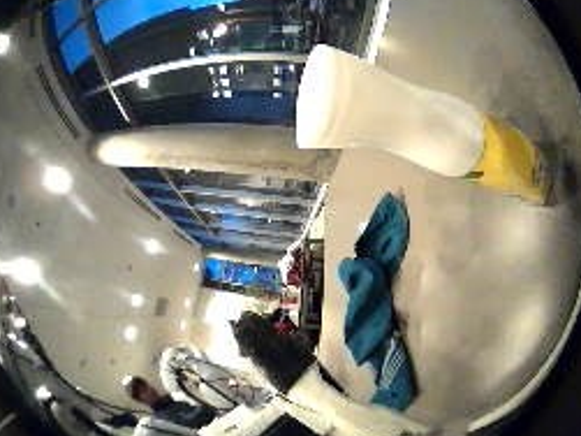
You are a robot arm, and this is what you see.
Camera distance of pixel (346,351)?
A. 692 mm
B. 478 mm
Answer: B
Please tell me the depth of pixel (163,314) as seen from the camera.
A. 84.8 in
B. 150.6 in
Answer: B
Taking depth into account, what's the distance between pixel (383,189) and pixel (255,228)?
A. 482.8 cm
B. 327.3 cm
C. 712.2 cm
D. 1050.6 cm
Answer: A
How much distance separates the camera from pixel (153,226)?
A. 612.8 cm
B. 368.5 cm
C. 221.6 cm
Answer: B
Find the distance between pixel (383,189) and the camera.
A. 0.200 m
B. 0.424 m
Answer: B
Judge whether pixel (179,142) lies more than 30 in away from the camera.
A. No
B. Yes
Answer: B
